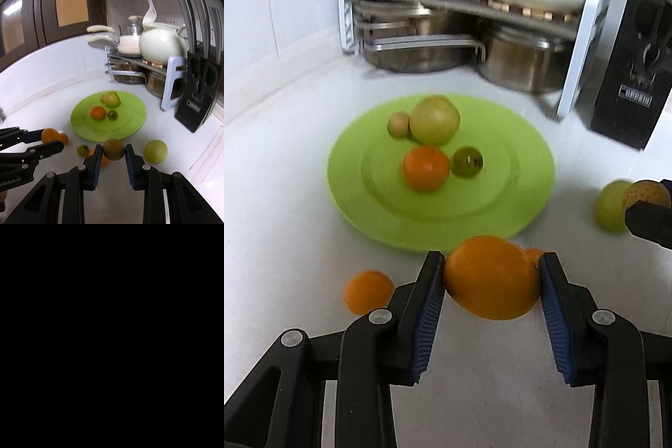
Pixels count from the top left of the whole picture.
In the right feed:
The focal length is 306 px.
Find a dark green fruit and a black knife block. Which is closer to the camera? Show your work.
Dark green fruit: at (466, 161), depth ≈ 27.2 cm
Black knife block: at (640, 79), depth ≈ 31.6 cm
Comparison: 27.2 < 31.6
Closer: dark green fruit
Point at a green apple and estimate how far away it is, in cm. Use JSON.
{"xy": [434, 119], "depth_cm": 28.8}
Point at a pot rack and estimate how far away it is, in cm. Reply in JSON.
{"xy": [449, 2], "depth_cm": 33.0}
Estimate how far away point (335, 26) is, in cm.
43.4
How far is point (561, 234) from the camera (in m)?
0.259
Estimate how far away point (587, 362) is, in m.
0.063
